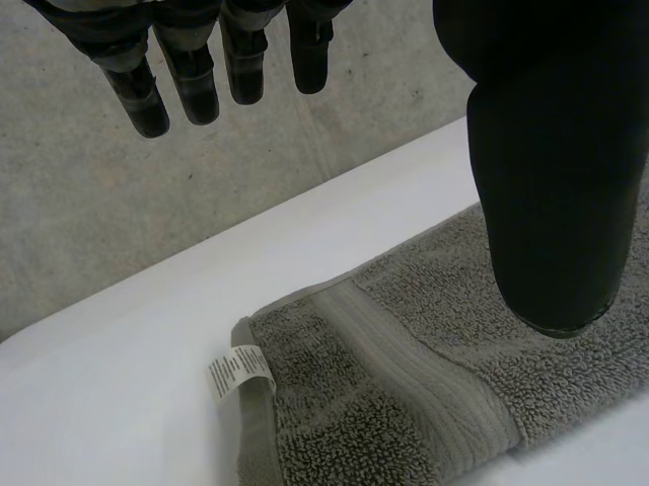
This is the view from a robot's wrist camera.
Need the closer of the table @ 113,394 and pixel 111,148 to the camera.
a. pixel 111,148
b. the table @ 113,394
b
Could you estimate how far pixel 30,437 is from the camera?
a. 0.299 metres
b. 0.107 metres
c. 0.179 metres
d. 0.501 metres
a
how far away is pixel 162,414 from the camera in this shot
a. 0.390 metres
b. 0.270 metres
b
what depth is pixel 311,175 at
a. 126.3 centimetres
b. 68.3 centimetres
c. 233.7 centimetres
b
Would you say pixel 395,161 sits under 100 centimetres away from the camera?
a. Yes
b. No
a
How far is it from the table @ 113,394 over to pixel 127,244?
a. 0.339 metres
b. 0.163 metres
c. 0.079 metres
a
